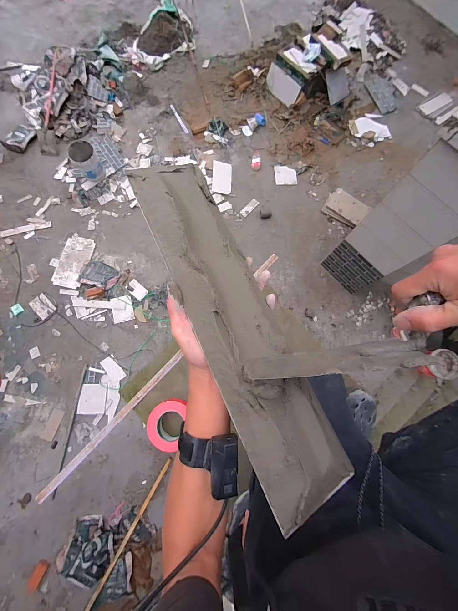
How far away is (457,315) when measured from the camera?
9.20 inches

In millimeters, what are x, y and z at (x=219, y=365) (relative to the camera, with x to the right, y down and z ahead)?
(-12, 75, 318)

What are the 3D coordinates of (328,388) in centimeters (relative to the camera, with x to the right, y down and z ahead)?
(24.4, 20.3, 62.9)

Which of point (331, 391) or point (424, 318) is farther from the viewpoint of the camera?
point (331, 391)

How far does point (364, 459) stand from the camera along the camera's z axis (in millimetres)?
506

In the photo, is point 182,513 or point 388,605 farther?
point 182,513

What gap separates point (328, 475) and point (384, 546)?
0.111 meters

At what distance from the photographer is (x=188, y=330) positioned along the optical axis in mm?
339

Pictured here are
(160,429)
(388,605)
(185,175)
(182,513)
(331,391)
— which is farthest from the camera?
(160,429)

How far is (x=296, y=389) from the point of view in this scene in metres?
0.329

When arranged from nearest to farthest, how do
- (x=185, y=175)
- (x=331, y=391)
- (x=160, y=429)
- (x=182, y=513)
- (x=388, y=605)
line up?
1. (x=388, y=605)
2. (x=182, y=513)
3. (x=185, y=175)
4. (x=331, y=391)
5. (x=160, y=429)

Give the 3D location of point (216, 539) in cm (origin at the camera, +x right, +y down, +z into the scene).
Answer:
(-1.6, 30.6, 33.5)

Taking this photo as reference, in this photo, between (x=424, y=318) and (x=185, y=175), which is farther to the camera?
(x=185, y=175)

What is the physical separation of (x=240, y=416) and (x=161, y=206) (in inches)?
11.95

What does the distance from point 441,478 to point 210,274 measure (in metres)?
0.529

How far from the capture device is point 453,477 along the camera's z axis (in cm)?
43.5

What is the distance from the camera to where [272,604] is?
278 mm

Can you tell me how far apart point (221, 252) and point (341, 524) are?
48.6 cm

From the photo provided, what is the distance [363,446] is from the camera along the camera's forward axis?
52.3cm

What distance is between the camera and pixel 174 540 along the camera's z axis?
312 mm

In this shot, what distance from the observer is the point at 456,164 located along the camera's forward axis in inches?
59.28

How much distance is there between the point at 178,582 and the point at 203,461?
118 millimetres

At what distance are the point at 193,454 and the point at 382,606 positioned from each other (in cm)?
22.6
